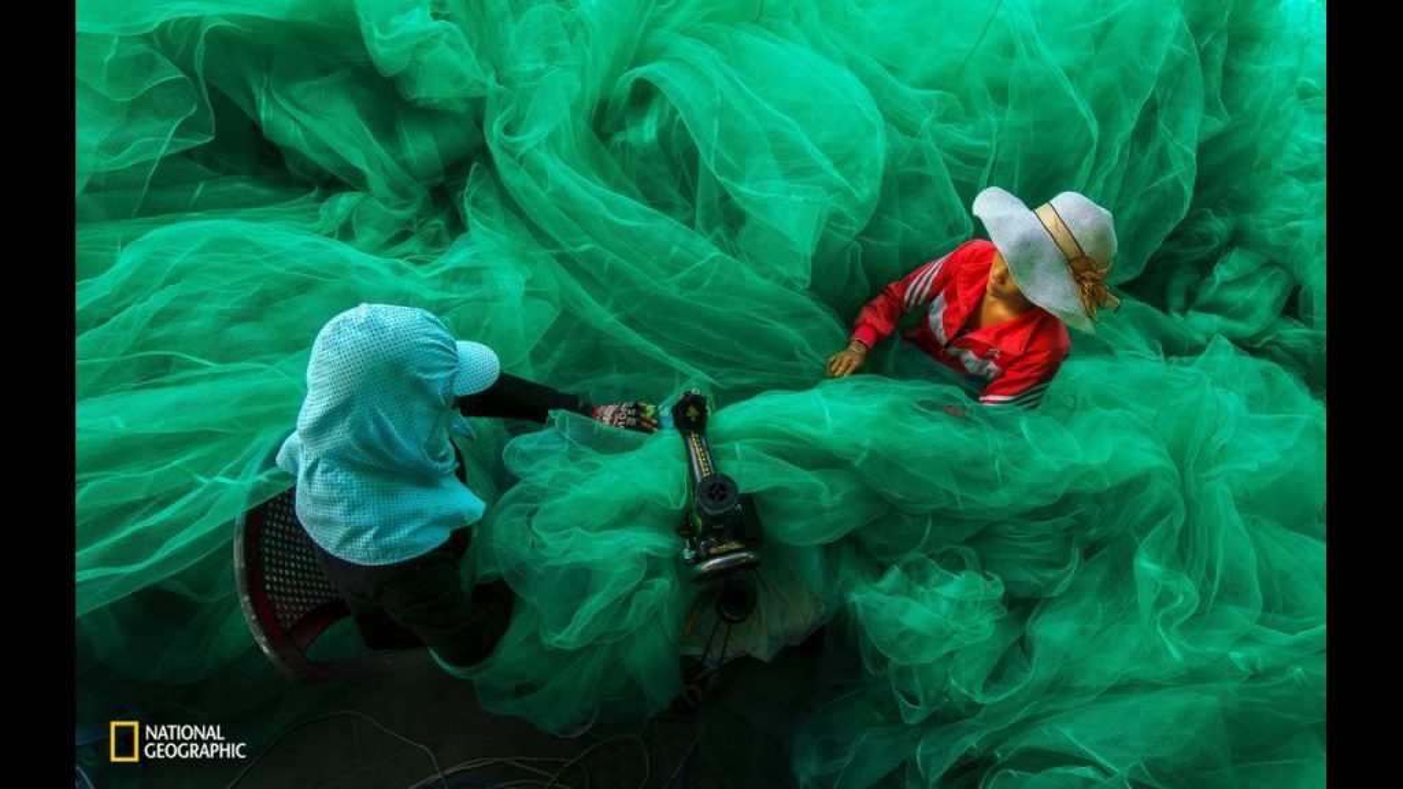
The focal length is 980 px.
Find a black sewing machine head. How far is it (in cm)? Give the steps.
Position in the image: (714, 507)
Opposite edges: (687, 392), (740, 617)
Span in pixels = √((740 − 687)² + (617 − 392)²) = 231 px
Physical span ≈ 45.3 cm
Distance from the camera = focal length × physical span / span in pixels = 980 × 45.3 / 231 = 192.2 cm
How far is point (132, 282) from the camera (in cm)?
197.8
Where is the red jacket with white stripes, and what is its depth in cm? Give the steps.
Position in the image: (980, 351)
Opposite edges: (887, 286), (1055, 374)
Span in pixels = √((1055 − 887)² + (374 − 286)²) = 190 px
Physical span ≈ 43.9 cm
Distance from the camera = focal length × physical span / span in pixels = 980 × 43.9 / 190 = 226.4 cm
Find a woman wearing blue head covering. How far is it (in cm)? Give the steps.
Position in the image: (410, 473)
Opposite edges: (402, 307), (415, 641)
Span in pixels = √((415 − 402)² + (641 − 307)²) = 334 px
Physical span ≈ 61.8 cm
Distance from the camera = focal length × physical span / span in pixels = 980 × 61.8 / 334 = 181.3 cm
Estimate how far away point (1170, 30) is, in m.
2.29
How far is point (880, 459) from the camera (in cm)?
202.9
